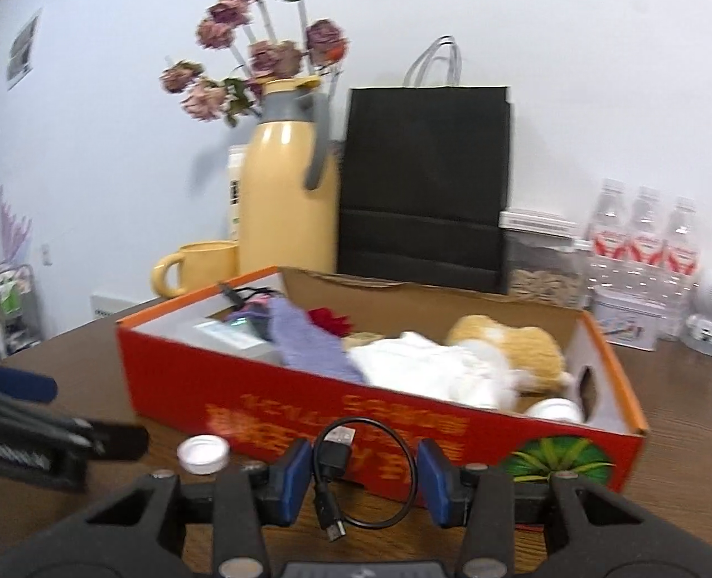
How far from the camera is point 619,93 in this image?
51.4 centimetres

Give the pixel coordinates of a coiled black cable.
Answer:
(336, 457)

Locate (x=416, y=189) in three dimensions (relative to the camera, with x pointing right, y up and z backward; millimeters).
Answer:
(87, 147, -590)

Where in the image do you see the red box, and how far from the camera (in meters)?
(275, 394), 0.209 meters

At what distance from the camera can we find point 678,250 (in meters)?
0.48

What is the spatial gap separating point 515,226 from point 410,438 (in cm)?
38.2

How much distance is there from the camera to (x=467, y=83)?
62.2 cm

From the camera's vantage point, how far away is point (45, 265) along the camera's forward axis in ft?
4.37

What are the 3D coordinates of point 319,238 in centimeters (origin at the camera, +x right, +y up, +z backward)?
(-4.8, 6.7, -54.5)

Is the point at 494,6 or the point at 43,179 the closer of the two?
the point at 494,6

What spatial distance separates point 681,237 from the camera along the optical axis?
484 millimetres

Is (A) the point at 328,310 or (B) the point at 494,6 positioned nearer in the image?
(A) the point at 328,310

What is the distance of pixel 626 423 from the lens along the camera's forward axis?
16.7cm

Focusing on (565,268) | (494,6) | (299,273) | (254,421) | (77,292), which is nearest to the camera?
(254,421)

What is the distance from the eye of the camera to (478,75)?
24.01 inches

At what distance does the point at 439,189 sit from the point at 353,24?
1.308 ft

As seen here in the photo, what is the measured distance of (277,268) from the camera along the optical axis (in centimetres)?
45.5

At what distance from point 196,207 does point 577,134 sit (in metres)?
0.81

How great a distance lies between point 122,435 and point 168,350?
0.09 m
